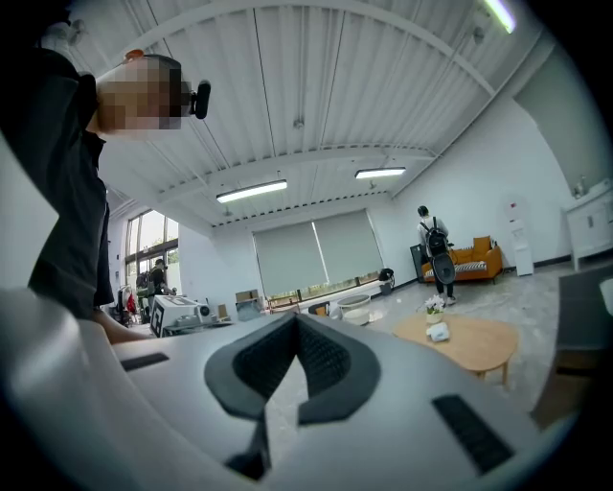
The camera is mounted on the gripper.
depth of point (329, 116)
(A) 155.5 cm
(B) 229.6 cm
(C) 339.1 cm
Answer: (A) 155.5 cm
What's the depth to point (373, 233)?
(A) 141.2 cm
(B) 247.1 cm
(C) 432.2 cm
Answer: (C) 432.2 cm
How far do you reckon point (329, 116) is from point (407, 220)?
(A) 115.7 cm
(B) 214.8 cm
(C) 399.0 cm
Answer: (C) 399.0 cm
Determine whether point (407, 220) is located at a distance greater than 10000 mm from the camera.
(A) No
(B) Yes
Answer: (A) No
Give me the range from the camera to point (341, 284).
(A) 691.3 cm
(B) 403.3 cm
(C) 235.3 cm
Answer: (B) 403.3 cm
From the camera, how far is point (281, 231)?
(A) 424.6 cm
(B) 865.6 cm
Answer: (A) 424.6 cm
